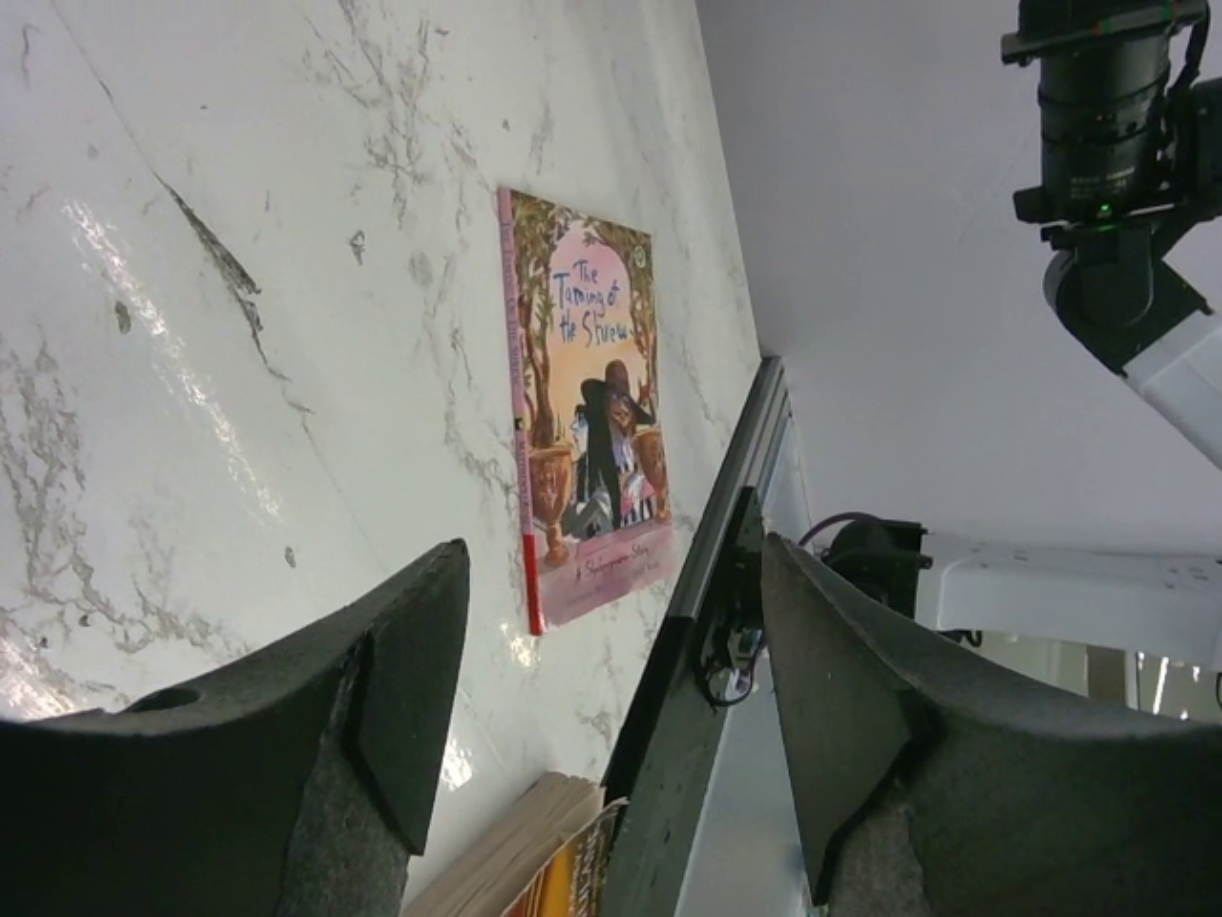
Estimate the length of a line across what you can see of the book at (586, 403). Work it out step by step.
Actual size ≈ 19.7 cm
Edge pixels: (571, 209), (603, 603)
Size in pixels = √((603 - 571)² + (603 - 209)²) = 395 px
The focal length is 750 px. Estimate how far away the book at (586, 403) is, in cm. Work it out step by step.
Depth = focal length × actual size / size in pixels = 750 × 19.7 / 395 = 37.4 cm
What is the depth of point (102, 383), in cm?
17.0
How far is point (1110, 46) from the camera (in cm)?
35.4
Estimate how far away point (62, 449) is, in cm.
16.3
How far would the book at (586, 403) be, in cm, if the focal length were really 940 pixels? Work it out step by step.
Depth = focal length × actual size / size in pixels = 940 × 19.7 / 395 = 46.9 cm
